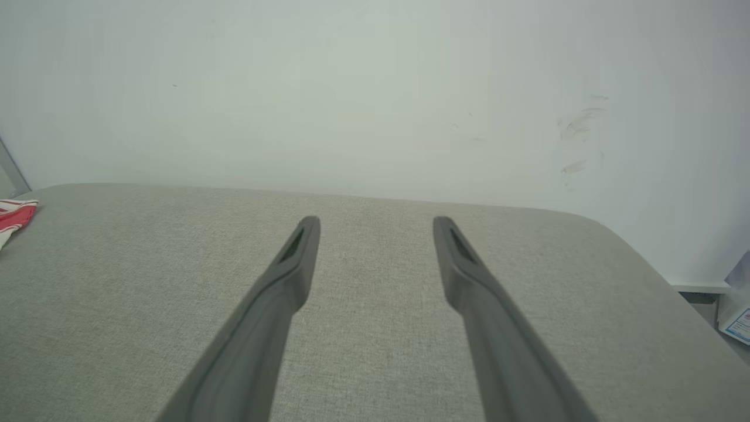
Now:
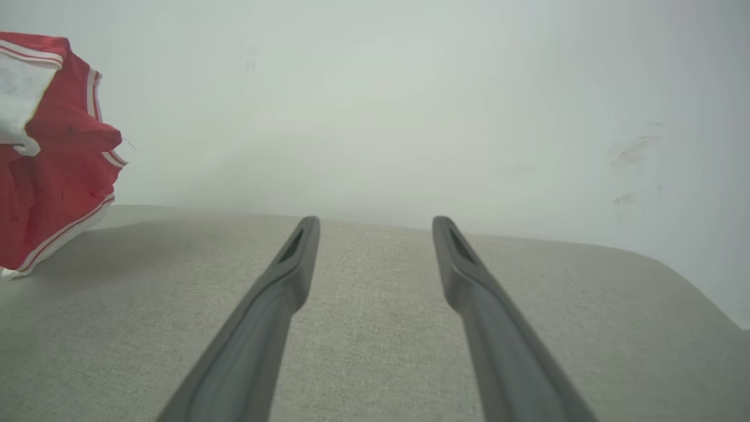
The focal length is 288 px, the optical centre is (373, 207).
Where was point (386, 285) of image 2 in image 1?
[345, 243]
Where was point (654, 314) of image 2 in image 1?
[584, 263]
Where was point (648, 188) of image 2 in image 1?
[591, 157]
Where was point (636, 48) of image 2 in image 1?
[583, 22]
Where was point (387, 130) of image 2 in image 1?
[350, 100]
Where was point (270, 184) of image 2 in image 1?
[233, 155]
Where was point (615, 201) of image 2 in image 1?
[562, 170]
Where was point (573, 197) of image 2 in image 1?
[524, 165]
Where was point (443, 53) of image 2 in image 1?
[403, 22]
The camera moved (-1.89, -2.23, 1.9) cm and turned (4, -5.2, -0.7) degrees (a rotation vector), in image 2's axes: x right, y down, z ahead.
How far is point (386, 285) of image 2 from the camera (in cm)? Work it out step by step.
Match in image 1: (345, 243)
Lens distortion: small
With the camera's turn undone = (345, 243) rotated by (-4, 5.2, 0.7) degrees = (371, 263)
Disparity in y = 263 - 285 = -22 px
Pixels from centre = 263 - 207 = 56 px
Depth = (focal length * move down - pixels from centre * move ahead) / disparity = (288 * (-2.23) - 56 * 1.9) / (-22) = (-642.24 - 106.4) / (-22) = -748.64 / (-22) = 34.0 cm
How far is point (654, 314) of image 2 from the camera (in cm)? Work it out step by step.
Match in image 1: (584, 263)
Lens distortion: too large to triangulate
Estimated depth: about 30.6 cm
